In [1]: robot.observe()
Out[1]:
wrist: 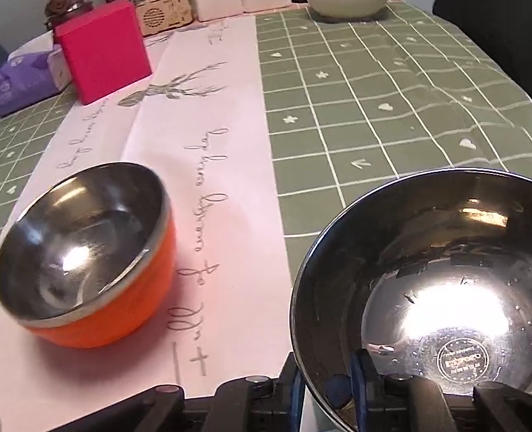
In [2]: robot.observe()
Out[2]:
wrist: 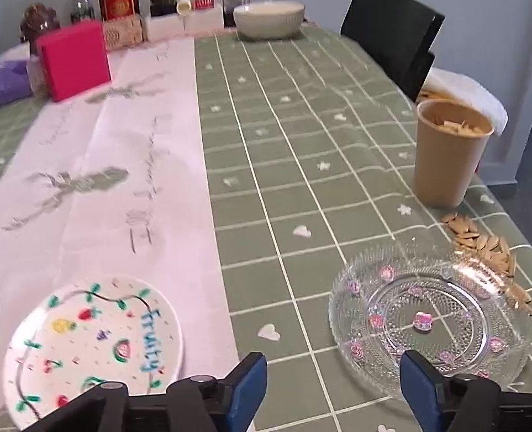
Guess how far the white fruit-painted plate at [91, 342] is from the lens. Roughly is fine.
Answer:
~0.27m
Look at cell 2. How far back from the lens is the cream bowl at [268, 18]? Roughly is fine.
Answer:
~0.76m
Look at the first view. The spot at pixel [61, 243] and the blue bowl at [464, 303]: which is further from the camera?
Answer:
the spot at pixel [61, 243]
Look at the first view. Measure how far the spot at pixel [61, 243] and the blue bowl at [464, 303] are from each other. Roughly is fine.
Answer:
~0.25m
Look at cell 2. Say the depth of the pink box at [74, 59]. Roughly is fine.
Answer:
~0.65m
